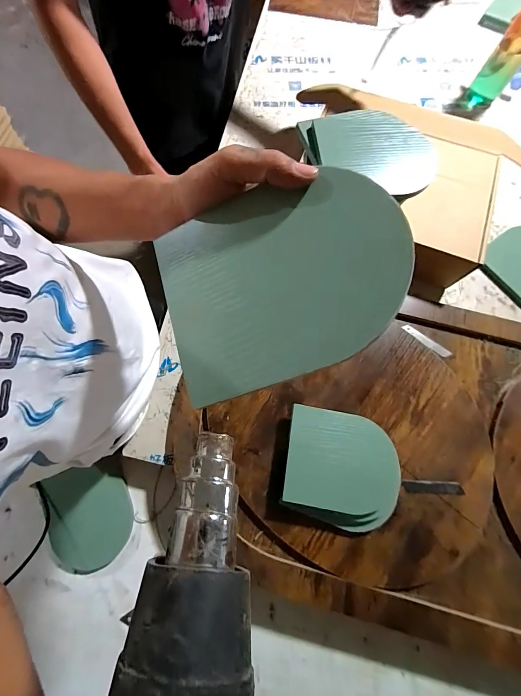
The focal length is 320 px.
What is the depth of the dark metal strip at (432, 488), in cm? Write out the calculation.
Opposite edges: (401, 486), (463, 489)
True size: about 10.3 cm
Apparent size = sqrt((463 - 401)^2 + (489 - 486)^2) = 62 px
Distance from the camera = focal length * true size / apparent size = 320 * 10.3 / 62 = 53.2 cm
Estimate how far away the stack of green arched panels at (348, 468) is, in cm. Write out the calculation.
Opposite edges: (340, 412), (340, 530)
True size: about 19.1 cm
Apparent size = 530 - 412 = 118 px
Distance from the camera = focal length * true size / apparent size = 320 * 19.1 / 118 = 51.8 cm
